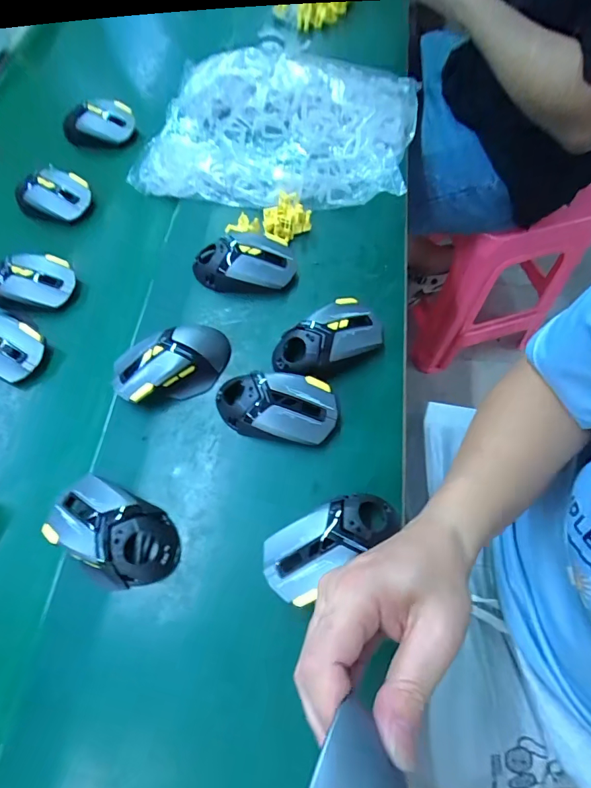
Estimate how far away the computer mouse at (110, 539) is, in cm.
34.6
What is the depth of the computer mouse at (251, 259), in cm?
46.4
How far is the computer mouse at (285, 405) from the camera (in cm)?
38.8
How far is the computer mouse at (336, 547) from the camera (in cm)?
33.8
